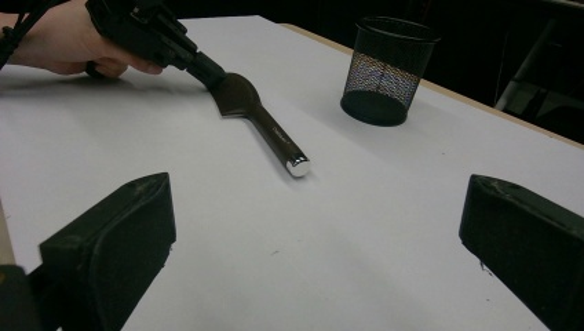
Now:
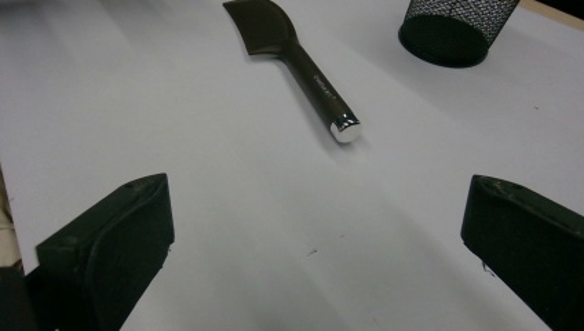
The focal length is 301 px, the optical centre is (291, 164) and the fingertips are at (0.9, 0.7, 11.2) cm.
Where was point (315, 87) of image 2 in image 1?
[274, 136]
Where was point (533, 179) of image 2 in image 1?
[445, 202]
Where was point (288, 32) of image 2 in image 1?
[253, 97]
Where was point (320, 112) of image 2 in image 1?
[278, 154]
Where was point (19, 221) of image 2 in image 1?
[15, 233]
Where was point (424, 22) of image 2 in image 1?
[359, 95]
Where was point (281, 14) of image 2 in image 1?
[249, 85]
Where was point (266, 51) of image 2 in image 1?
[236, 112]
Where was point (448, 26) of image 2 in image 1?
[376, 98]
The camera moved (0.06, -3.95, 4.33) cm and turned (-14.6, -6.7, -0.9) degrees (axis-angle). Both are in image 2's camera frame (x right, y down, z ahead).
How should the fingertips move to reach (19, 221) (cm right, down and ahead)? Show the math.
In image 1: (15, 233)
Lens distortion: small
Corrected for the turn = (15, 233) rotated by (14.6, 6.7, 0.9) degrees = (78, 149)
Parallax in y = 149 - 221 = -72 px
Pixels from centre = 149 - 164 = -15 px
Depth = (focal length * move down - pixels from centre * move ahead) / parallax = (301 * (-3.95) - (-15) * 4.33) / (-72) = (-1188.95 - (-64.95)) / (-72) = -1124 / (-72) = 15.6 cm
Right of the camera = (x - centre x) * depth / focal length = (19 - 291) * 15.6 / 301 = -14.1 cm
Down from the camera = (y - centre y) * depth / focal length = (221 - 164) * 15.6 / 301 = 3.0 cm
From the fingertips = (right, down, depth) - fingertips = (-14.1, 3.0, 15.6) - (0.9, 0.7, 11.2) = (-15.0, 2.3, 4.4) cm
Between the fingers? no
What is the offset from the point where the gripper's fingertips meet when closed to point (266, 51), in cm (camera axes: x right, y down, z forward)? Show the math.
In image 1: (236, 112)
Lens distortion: small
Corrected for the turn = (236, 112) rotated by (14.6, 6.7, 0.9) degrees = (270, 28)
Parallax in y = 28 - 51 = -23 px
Pixels from centre = 28 - 164 = -136 px
Depth = (focal length * move down - pixels from centre * move ahead) / parallax = (301 * (-3.95) - (-136) * 4.33) / (-23) = (-1188.95 - (-588.88)) / (-23) = -600.07 / (-23) = 26.1 cm
Right of the camera = (x - centre x) * depth / focal length = (266 - 291) * 26.1 / 301 = -2.2 cm
Down from the camera = (y - centre y) * depth / focal length = (51 - 164) * 26.1 / 301 = -9.8 cm
From the fingertips = (right, down, depth) - fingertips = (-2.2, -9.8, 26.1) - (0.9, 0.7, 11.2) = (-3.1, -10.5, 14.9) cm
Between the fingers? no
